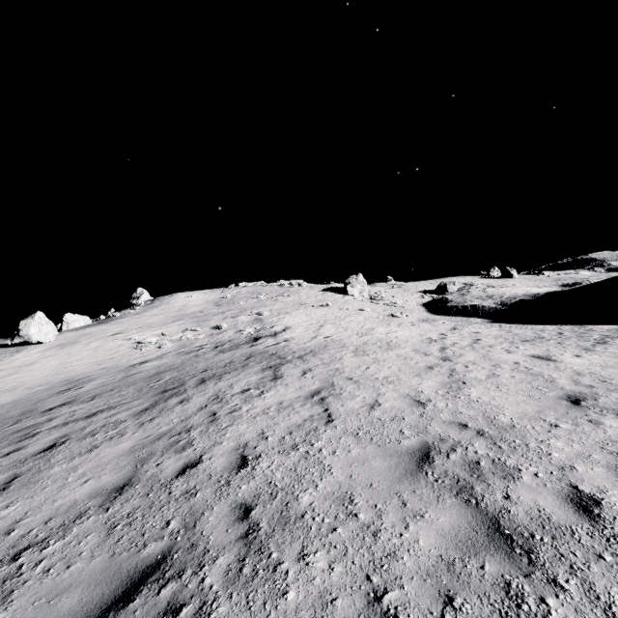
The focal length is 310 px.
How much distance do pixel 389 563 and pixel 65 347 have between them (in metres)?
27.5

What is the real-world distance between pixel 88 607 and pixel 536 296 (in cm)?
3462

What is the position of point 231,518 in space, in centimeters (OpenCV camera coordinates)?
(-105, 283, 418)

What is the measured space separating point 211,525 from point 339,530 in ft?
5.67

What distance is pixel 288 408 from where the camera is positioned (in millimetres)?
7809

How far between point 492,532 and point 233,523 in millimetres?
3084

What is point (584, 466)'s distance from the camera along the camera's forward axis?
4141mm

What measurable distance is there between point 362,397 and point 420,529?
14.7 feet

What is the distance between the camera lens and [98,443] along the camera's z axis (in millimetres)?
7500

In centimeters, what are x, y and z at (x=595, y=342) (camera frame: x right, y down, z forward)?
(1324, 154, 1429)

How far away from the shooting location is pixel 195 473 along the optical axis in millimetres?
5453

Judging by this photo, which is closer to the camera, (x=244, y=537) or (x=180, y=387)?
(x=244, y=537)

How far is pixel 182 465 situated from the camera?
579 cm

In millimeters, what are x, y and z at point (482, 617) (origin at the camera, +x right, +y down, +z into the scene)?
(1397, 2486, 2490)

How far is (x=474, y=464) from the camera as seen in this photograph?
4.54 meters

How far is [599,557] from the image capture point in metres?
2.85

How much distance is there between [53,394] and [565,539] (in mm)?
17013

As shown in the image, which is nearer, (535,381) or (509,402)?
(509,402)

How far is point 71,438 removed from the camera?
8.10 metres

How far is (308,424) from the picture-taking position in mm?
6770

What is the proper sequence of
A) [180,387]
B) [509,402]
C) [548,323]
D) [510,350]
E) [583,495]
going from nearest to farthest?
1. [583,495]
2. [509,402]
3. [180,387]
4. [510,350]
5. [548,323]

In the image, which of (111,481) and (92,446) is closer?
(111,481)

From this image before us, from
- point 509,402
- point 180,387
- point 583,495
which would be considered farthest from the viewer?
point 180,387
